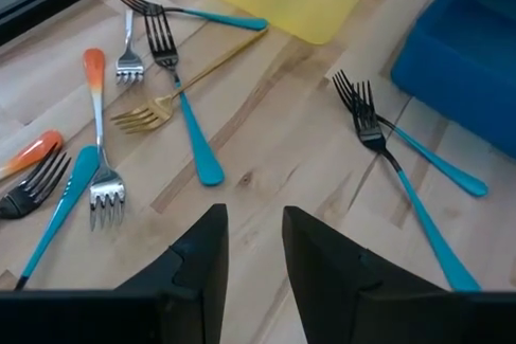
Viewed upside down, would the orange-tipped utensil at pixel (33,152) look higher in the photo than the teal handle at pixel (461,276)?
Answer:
no
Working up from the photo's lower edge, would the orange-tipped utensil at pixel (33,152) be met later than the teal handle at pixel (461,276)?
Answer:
yes
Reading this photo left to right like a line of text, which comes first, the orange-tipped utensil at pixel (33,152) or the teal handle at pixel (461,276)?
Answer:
the orange-tipped utensil
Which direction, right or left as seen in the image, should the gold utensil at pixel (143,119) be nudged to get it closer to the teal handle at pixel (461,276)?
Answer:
right
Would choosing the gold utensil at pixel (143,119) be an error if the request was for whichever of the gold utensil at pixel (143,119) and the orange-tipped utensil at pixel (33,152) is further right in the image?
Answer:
no
